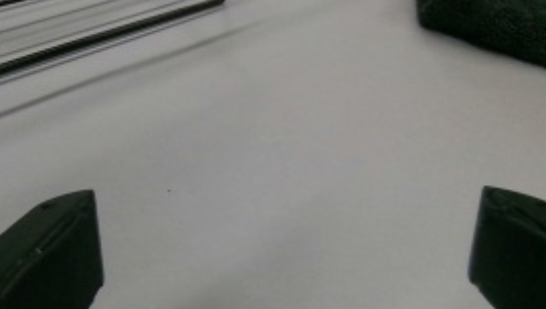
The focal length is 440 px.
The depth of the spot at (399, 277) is 16 cm.
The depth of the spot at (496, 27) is 27 cm.
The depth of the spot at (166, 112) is 20 cm.
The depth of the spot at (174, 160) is 18 cm.
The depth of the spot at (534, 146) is 22 cm.
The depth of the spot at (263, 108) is 21 cm.
